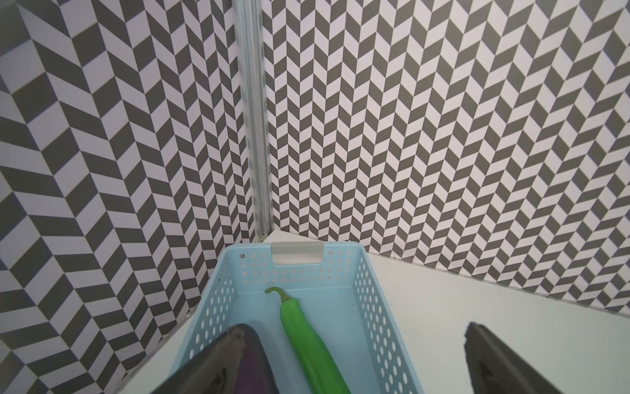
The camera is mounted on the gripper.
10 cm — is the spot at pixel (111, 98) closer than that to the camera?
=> No
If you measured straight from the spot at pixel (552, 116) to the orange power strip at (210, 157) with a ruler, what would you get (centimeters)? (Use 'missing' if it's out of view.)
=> missing
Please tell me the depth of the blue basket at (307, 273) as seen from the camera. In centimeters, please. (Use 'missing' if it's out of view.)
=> Approximately 37.0 cm
